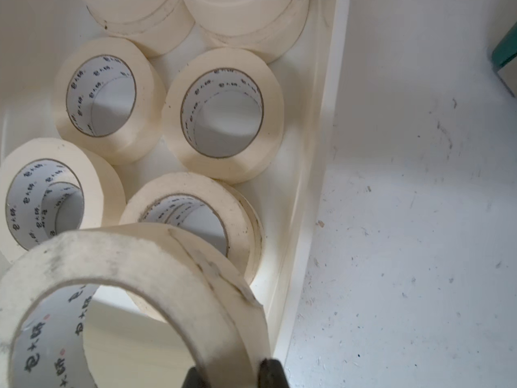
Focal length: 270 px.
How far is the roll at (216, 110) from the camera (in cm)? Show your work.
True size ≈ 11.6 cm
Opposite edges: (167, 94), (282, 131)
Size in pixels = √((282 − 167)² + (131 − 94)²) = 121 px
Distance = focal length × true size ÷ size in pixels = 270 × 11.6 ÷ 121 = 25.9 cm
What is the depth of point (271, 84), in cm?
24.9
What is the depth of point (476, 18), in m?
0.257
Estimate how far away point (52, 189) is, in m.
0.291
